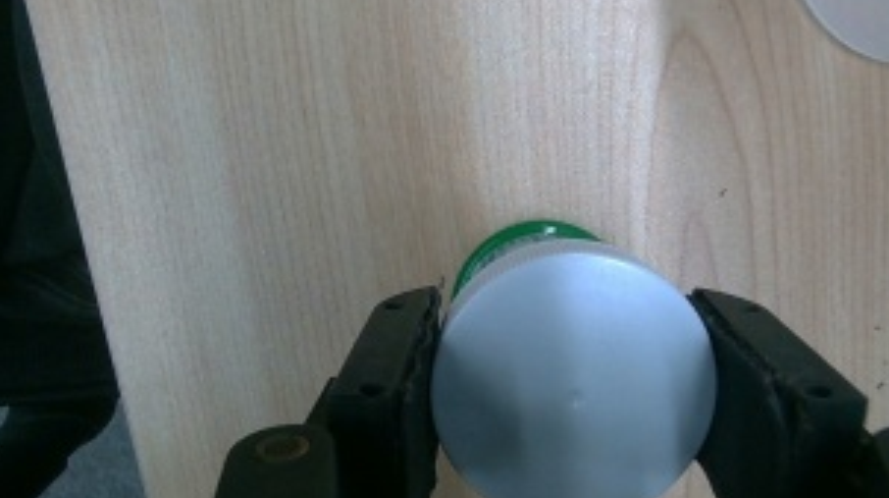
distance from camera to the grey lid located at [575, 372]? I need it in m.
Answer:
0.077 m
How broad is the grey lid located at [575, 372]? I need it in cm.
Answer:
3.5 cm
